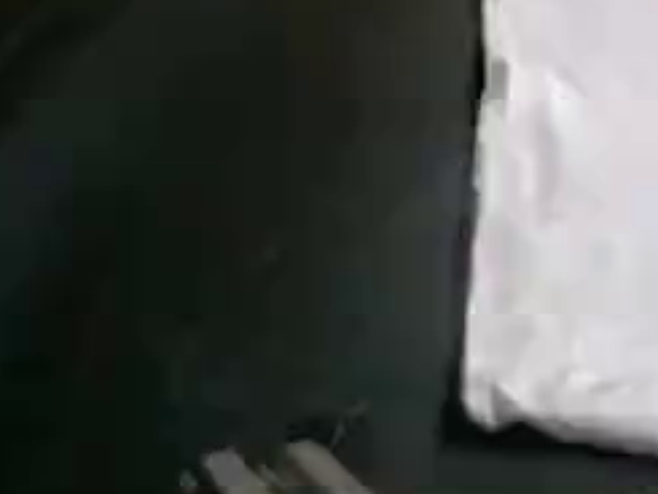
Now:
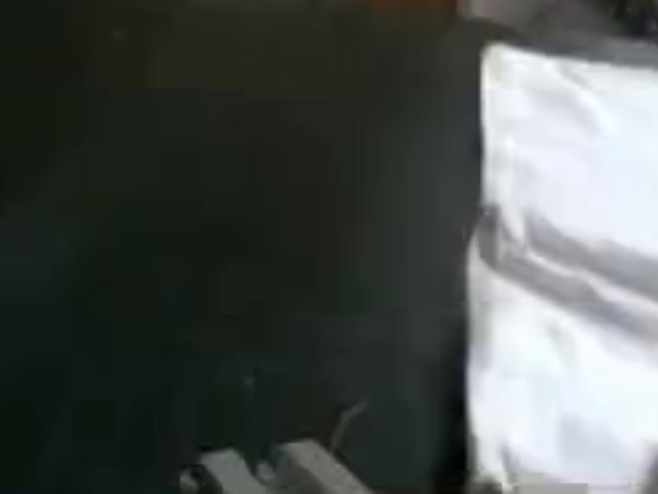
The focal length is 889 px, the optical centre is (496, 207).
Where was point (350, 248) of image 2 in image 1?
[346, 145]
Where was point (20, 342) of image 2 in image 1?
[66, 200]
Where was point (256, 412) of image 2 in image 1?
[270, 277]
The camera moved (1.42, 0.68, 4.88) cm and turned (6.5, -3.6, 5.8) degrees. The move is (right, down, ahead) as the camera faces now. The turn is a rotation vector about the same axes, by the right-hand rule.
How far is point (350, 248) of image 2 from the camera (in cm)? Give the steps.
In image 1: (346, 145)
Lens distortion: small
Corrected for the turn = (346, 145) rotated by (-6.5, 3.6, -5.8) degrees = (403, 258)
Parallax in x = 403 - 350 = 53 px
Pixels from centre = 403 - 496 = -93 px
Depth = (focal length * move right - pixels from centre * move ahead) / parallax = (889 * 1.42 - (-93) * 4.88) / 53 = (1262.38 - (-453.84)) / 53 = 1716.22 / 53 = 32.4 cm
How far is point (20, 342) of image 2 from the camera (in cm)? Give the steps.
In image 1: (66, 200)
Lens distortion: small
Corrected for the turn = (66, 200) rotated by (-6.5, 3.6, -5.8) degrees = (136, 340)
Parallax in x = 136 - 20 = 116 px
Pixels from centre = 136 - 496 = -360 px
Depth = (focal length * move right - pixels from centre * move ahead) / parallax = (889 * 1.42 - (-360) * 4.88) / 116 = (1262.38 - (-1756.8)) / 116 = 3019.18 / 116 = 26.0 cm
